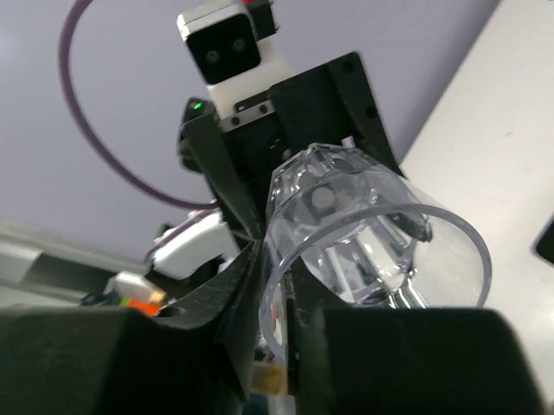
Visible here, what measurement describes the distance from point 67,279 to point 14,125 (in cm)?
39.4

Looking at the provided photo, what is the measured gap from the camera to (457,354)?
0.031 m

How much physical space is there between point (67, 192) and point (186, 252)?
1.534 ft

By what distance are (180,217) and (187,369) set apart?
781mm

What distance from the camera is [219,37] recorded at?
20.2cm

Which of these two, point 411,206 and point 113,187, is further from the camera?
point 113,187

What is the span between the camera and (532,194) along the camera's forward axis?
1.534ft

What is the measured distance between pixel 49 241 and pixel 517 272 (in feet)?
3.029

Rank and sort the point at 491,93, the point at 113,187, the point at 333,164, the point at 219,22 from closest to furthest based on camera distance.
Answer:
the point at 333,164 < the point at 219,22 < the point at 491,93 < the point at 113,187

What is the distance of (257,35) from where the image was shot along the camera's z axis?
0.214m

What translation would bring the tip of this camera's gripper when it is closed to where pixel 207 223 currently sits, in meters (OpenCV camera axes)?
(-0.089, 0.004, 0.272)

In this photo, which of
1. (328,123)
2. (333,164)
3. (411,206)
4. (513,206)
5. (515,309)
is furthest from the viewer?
(513,206)

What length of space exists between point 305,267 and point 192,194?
0.712 m

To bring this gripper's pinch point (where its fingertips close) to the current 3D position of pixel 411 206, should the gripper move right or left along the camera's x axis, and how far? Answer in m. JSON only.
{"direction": "right", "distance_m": 0.051}

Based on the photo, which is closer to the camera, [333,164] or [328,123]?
[333,164]

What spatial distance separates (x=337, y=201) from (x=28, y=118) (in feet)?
2.571

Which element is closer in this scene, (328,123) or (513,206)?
(328,123)

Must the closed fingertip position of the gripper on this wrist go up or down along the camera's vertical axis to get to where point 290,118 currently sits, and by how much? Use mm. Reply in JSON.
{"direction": "up", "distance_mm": 75}

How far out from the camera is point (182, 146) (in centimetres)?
30.2

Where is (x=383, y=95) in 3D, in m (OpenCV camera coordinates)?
(0.216, -0.241, 0.742)

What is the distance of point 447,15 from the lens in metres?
0.682

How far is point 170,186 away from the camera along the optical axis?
2.529 feet

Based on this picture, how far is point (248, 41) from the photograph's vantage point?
8.30 inches

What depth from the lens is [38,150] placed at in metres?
0.708

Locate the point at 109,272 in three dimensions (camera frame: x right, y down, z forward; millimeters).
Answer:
(-446, 172, 865)

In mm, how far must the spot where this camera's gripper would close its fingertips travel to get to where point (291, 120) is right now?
103

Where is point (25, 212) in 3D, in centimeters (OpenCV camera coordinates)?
(-58.8, 1.5, 76.6)
